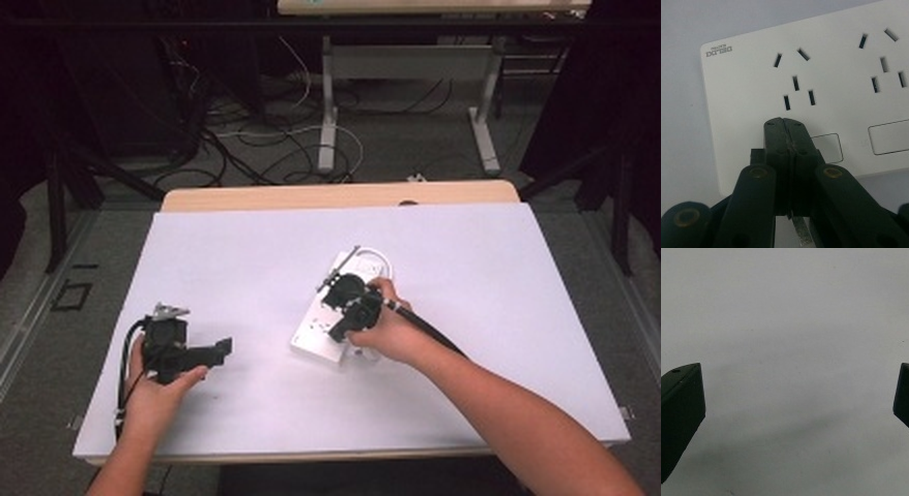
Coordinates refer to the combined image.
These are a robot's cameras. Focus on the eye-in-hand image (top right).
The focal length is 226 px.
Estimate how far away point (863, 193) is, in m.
0.061
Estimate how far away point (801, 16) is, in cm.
14.5
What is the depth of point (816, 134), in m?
0.110
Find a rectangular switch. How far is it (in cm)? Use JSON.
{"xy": [903, 134], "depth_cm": 10.5}
